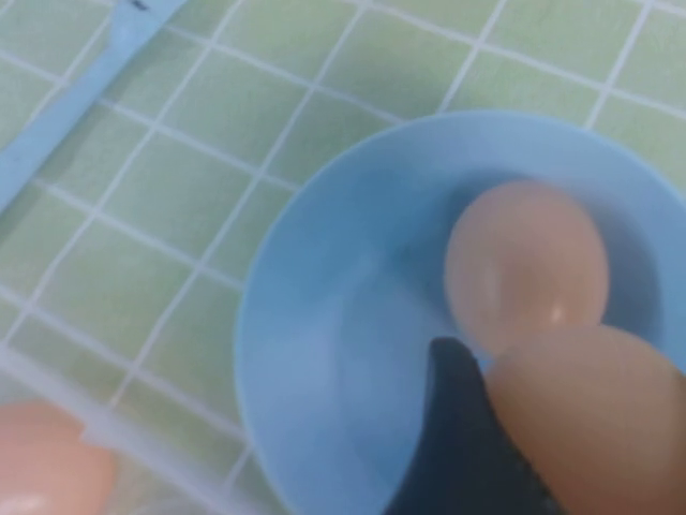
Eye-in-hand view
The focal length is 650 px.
For pixel (174,267) and the egg at (590,412), which is farther from the camera?

Pixel (174,267).

Need the farther of pixel (391,53) and pixel (347,351) from the camera.

Pixel (391,53).

How far from pixel (378,70) is the egg at (590,412)?

Roughly 17.9 cm.

How far is pixel (561,382) from me, looking through this camera?

Roughly 11.4 cm.

Depth to pixel (378,70), please.

Roughly 25.5 cm.

